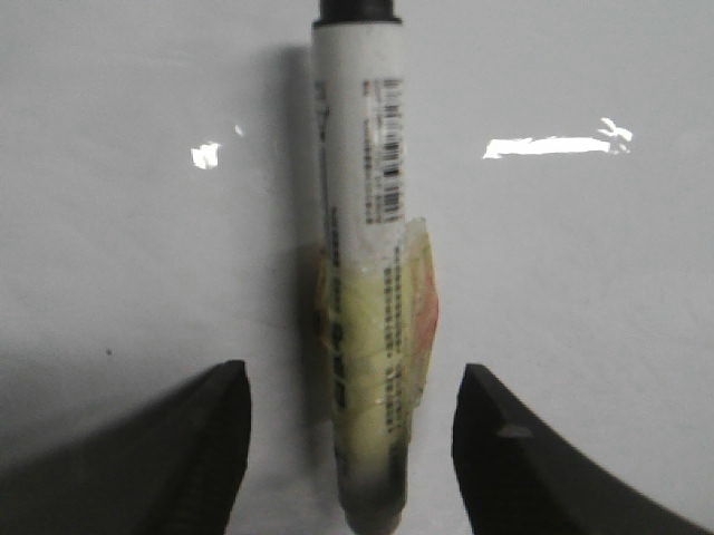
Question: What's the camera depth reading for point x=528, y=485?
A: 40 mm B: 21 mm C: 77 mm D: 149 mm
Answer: C

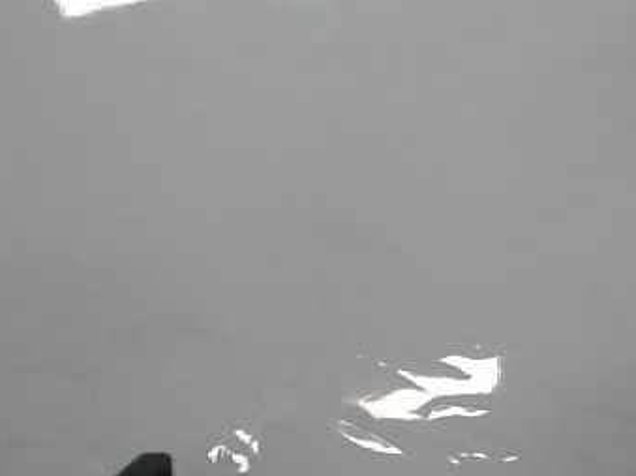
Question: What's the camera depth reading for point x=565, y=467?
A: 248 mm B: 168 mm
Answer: A

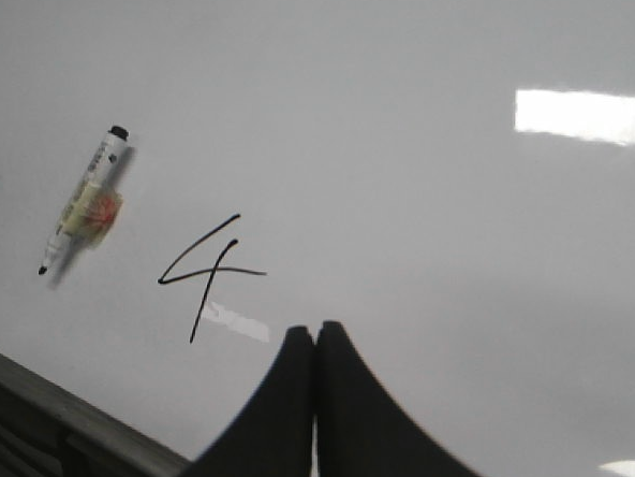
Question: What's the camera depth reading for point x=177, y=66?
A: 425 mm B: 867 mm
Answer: A

